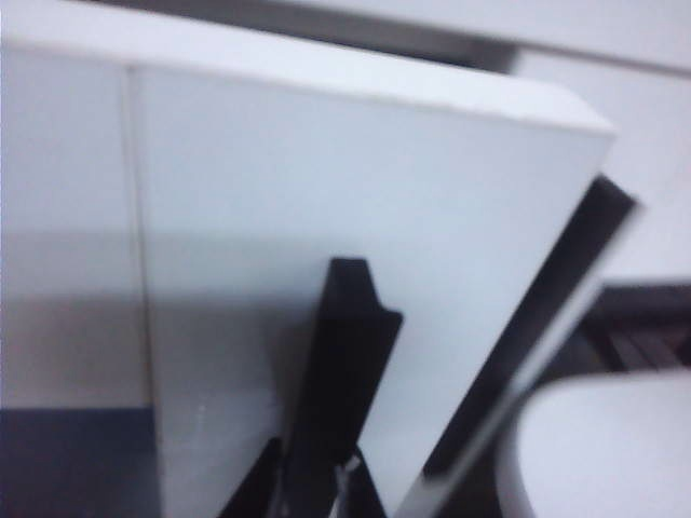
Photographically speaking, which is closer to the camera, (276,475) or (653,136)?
(276,475)

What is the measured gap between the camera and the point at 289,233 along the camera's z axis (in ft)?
0.232

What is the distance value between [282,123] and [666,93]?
0.119m

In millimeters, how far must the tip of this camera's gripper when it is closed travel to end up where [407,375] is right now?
25

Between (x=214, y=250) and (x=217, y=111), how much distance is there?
2.0cm

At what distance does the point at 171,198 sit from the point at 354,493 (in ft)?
0.180

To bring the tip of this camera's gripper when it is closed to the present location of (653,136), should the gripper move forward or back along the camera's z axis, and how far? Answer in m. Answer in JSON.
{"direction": "forward", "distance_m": 0.047}

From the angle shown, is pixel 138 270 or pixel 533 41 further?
pixel 533 41

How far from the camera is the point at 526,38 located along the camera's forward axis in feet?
0.355

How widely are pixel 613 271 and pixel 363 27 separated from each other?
0.472 ft

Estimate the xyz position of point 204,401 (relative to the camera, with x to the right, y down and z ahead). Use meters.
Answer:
(-0.027, 0.026, 0.090)

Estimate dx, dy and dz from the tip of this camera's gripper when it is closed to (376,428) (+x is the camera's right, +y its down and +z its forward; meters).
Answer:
(0.014, 0.001, 0.017)

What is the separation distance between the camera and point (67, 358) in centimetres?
7.7

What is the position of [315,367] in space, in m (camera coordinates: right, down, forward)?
(-0.006, 0.015, 0.070)

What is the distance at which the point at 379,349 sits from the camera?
0.224 ft

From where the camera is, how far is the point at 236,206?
0.218ft

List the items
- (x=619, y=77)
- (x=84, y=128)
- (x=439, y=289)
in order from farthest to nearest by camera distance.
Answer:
(x=619, y=77) > (x=439, y=289) > (x=84, y=128)

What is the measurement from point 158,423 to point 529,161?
7.9 cm

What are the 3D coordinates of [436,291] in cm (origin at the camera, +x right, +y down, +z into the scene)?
(1.4, 0.5, 8.5)

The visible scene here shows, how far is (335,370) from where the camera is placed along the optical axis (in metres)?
0.070

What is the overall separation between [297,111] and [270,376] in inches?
1.89

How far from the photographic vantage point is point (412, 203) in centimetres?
7.2

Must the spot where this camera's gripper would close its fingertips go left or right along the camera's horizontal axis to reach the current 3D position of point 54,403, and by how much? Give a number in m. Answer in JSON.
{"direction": "left", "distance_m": 0.042}

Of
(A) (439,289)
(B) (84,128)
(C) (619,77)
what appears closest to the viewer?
(B) (84,128)

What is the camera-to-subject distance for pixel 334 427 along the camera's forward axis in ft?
0.258

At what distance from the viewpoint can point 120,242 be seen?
0.066 metres
